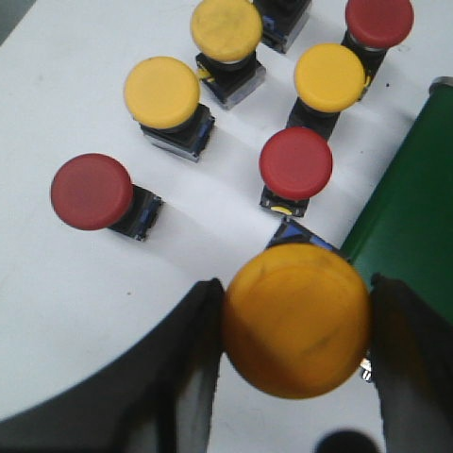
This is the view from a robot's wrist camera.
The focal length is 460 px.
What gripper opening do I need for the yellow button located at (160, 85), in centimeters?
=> About 3.8 centimeters.
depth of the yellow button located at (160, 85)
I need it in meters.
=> Roughly 0.237 meters from the viewpoint.
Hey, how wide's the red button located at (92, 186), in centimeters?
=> Around 3.8 centimeters, I'd say.
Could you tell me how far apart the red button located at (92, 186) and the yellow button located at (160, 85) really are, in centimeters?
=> Around 6.1 centimeters.
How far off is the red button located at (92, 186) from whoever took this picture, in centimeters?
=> Maybe 22.7 centimeters.
